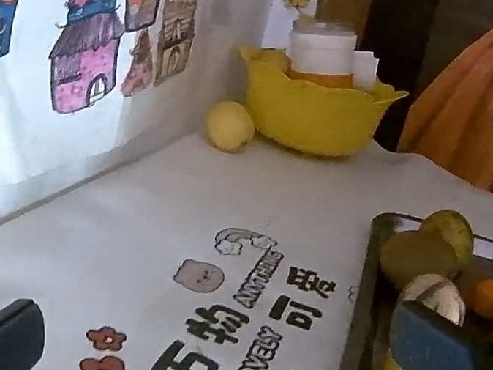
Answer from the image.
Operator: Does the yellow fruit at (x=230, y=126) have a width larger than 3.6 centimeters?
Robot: Yes.
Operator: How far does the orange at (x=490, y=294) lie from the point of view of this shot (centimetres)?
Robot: About 37.6 centimeters.
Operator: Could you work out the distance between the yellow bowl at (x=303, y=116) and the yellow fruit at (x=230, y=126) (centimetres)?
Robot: About 8.8 centimeters.
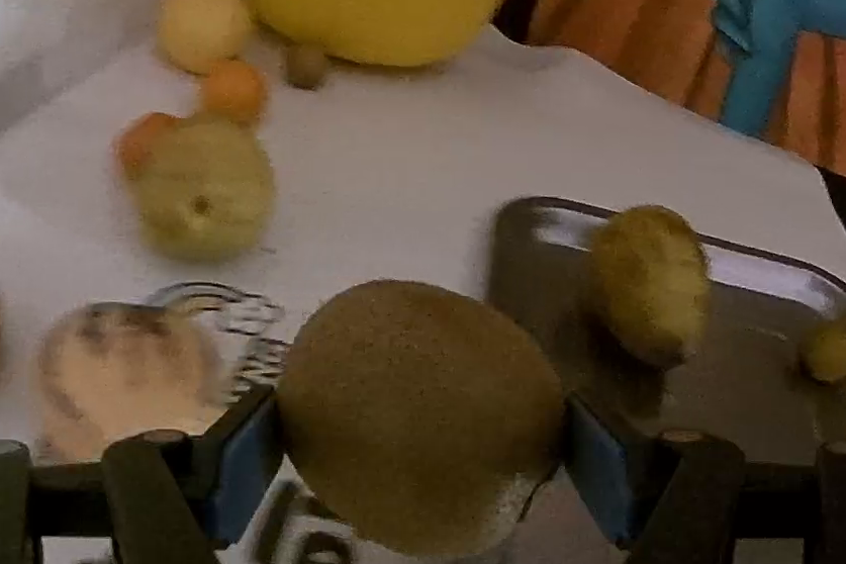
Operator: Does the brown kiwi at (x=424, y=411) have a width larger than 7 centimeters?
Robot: No.
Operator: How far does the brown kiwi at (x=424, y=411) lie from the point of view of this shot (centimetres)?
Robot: About 13.2 centimeters.
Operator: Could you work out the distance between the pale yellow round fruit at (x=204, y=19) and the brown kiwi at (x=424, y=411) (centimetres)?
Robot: About 31.9 centimeters.
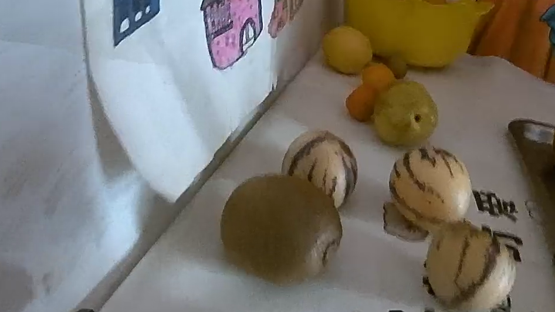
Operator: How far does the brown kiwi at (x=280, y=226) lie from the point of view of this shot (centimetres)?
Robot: About 20.3 centimeters.
